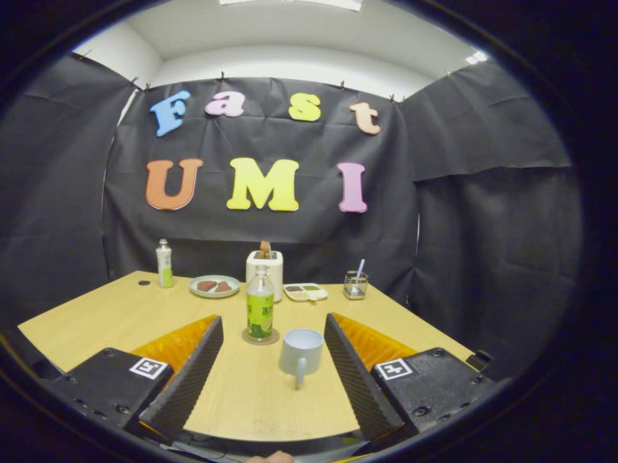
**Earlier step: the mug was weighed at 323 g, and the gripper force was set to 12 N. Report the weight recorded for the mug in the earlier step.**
The mug was weighed at 323 g.

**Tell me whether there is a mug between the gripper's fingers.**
Yes, there is a mug between the gripper's fingers.

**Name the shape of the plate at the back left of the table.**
Round

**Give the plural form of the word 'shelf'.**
The plural of 'shelf' is 'shelves'.

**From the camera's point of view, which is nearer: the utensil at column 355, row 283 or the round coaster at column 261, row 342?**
The round coaster

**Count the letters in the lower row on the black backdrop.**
There are three letters in the lower row.

